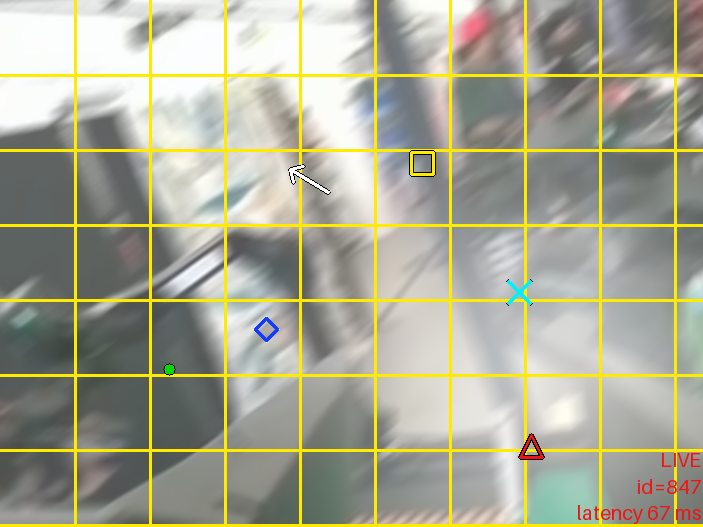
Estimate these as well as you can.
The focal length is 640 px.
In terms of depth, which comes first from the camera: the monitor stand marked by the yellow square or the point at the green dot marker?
monitor stand marked by the yellow square
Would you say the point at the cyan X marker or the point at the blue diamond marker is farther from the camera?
point at the blue diamond marker
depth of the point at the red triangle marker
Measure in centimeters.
88
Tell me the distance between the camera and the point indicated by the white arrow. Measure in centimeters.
383
